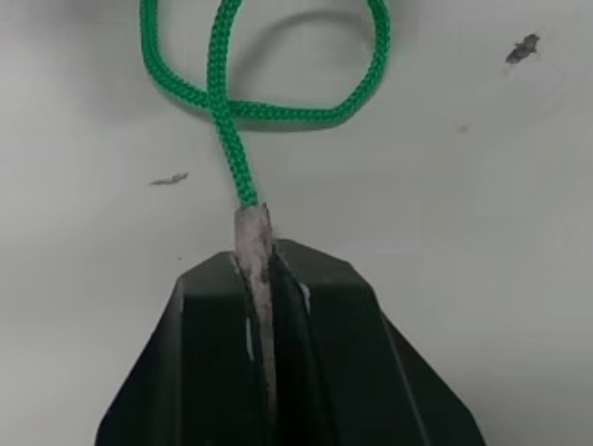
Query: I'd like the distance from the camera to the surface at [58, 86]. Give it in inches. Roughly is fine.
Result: 5 inches.
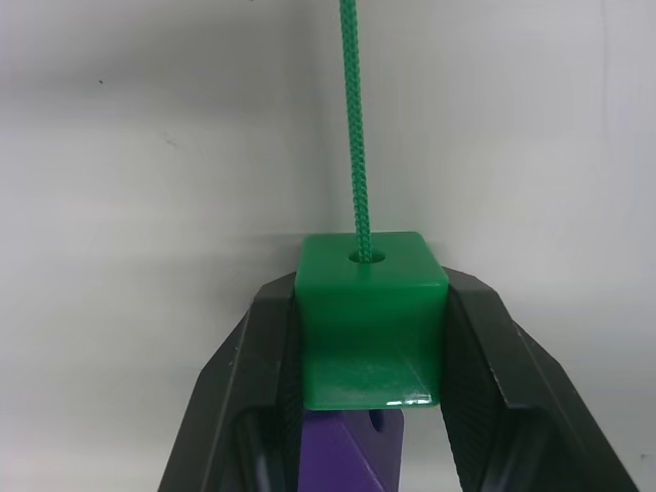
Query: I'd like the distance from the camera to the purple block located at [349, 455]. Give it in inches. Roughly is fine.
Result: 3 inches.
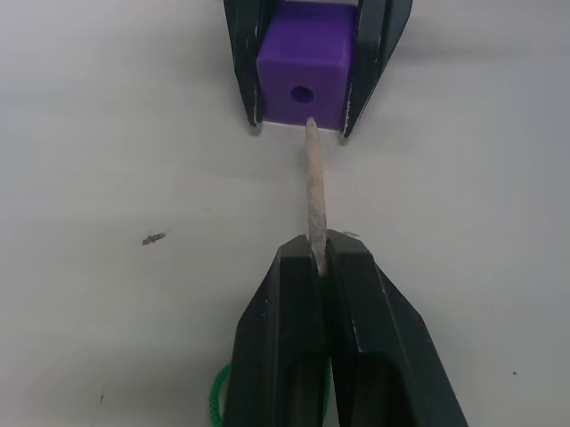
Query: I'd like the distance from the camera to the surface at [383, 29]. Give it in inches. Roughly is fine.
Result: 4 inches.
